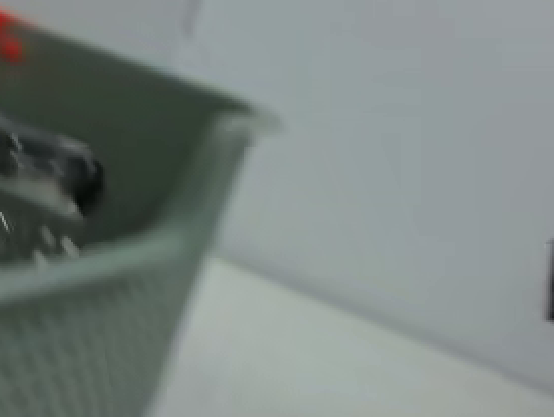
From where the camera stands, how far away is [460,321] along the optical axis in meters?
0.938

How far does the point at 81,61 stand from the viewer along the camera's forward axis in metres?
0.447

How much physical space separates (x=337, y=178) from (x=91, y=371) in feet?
2.099

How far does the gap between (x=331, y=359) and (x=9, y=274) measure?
580 millimetres

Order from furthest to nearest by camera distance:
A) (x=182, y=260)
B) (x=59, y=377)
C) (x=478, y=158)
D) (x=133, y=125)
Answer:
(x=478, y=158) → (x=133, y=125) → (x=182, y=260) → (x=59, y=377)

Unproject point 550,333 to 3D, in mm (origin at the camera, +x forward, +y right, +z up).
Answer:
(914, 198, -91)

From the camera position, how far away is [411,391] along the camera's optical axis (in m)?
0.825

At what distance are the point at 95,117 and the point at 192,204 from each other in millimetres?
110

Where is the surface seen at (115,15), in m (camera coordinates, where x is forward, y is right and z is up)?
(0.878, -0.115, 0.139)

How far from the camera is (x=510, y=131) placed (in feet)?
2.999

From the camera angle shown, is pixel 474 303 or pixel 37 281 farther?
pixel 474 303

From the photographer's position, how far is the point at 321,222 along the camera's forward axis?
975mm

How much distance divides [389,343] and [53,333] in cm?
63.4

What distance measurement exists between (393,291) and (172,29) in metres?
0.271

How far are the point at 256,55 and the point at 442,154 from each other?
0.169 meters

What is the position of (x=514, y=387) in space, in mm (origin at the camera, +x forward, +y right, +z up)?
(909, 172, -131)

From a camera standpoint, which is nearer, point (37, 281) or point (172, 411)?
point (37, 281)

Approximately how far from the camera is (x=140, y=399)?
0.390 metres

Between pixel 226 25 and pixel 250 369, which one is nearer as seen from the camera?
pixel 250 369

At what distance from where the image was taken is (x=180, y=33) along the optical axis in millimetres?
997

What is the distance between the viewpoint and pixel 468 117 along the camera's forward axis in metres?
0.925

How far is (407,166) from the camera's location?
0.945m

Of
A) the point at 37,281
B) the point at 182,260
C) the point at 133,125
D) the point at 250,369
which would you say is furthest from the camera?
the point at 250,369
